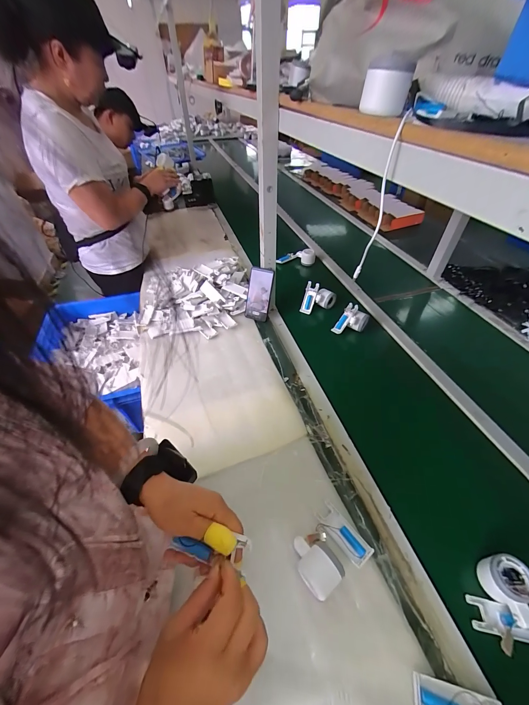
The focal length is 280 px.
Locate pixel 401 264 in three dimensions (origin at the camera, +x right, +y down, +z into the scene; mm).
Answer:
(619, -397, 1248)

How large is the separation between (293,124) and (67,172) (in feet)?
2.20

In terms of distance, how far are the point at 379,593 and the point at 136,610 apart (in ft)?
1.22

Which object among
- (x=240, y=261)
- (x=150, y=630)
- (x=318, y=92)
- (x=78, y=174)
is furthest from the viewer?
(x=240, y=261)

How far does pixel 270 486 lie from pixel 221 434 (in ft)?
0.51

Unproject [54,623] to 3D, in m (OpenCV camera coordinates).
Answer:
(-0.145, 0.187, 0.191)

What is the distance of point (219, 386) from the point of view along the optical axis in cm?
71.2

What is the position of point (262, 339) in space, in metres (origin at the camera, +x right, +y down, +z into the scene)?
(-0.006, -0.039, 0.832)

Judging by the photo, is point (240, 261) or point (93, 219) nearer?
point (93, 219)

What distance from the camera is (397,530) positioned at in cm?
50.1

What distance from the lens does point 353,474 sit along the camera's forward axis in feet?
1.86

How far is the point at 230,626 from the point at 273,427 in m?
0.40

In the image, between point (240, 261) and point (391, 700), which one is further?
point (240, 261)

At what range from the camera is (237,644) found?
0.752 ft

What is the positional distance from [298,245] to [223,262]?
0.54 meters

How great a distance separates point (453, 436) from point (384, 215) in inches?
45.69

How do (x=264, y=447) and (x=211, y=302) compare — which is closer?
(x=264, y=447)

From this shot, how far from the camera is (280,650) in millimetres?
413

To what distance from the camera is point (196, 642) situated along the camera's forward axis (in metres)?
0.23

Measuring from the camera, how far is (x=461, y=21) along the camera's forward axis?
392 millimetres

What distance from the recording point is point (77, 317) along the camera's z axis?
3.572 feet

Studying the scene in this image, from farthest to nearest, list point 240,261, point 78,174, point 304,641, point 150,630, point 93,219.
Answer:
point 240,261 > point 93,219 > point 78,174 > point 304,641 > point 150,630

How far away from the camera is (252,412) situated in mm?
656
